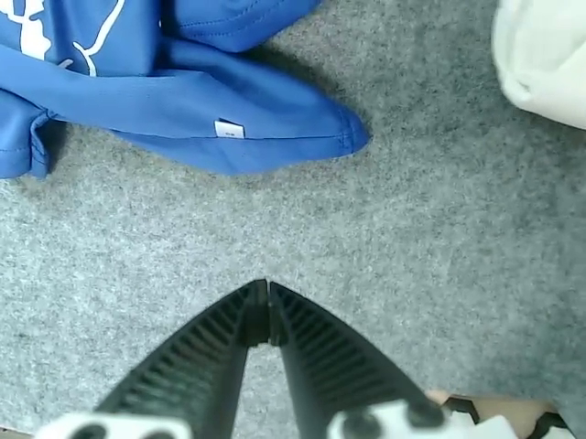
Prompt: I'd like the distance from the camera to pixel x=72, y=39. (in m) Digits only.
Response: 0.193

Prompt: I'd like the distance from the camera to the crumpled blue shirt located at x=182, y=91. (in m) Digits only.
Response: 0.185

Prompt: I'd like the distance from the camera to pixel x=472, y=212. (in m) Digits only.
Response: 0.227

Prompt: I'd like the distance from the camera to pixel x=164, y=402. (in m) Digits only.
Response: 0.081

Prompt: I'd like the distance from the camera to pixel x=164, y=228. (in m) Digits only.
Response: 0.256

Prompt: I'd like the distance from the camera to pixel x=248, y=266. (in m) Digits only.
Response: 0.253

